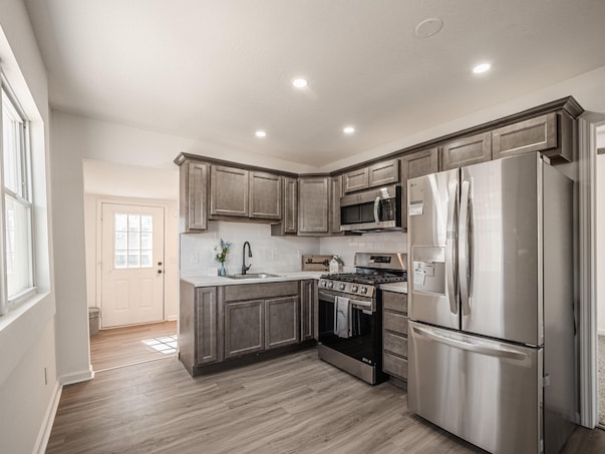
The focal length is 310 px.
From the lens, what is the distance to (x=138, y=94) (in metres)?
2.59

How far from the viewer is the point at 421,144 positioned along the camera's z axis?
302cm

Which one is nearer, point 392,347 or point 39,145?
point 39,145

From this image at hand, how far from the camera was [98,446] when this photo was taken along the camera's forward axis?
1979mm

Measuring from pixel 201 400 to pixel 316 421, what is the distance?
101cm

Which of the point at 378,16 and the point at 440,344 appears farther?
the point at 440,344

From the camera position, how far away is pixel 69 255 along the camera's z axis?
2928mm

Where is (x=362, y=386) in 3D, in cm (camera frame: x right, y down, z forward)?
(56, 148, 287)

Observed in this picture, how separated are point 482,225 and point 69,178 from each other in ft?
11.6

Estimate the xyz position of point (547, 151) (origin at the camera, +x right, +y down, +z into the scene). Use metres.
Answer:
(1.72, -0.53, 2.23)

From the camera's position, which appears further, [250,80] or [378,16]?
[250,80]

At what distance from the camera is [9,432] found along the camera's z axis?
1380 millimetres

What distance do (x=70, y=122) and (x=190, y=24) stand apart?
2.03 meters

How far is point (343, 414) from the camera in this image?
2403mm

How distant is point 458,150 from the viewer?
8.93ft

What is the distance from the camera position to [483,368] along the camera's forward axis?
6.33 feet

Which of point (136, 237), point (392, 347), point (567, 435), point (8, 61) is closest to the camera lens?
point (8, 61)

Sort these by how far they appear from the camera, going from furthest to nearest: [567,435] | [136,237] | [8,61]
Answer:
[136,237] > [567,435] > [8,61]

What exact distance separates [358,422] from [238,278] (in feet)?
6.29

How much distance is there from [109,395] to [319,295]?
7.16 feet

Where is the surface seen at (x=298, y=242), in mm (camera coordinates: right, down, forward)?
(-61, 225, 4563)

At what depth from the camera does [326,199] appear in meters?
4.21

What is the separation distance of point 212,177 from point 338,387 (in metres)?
2.53
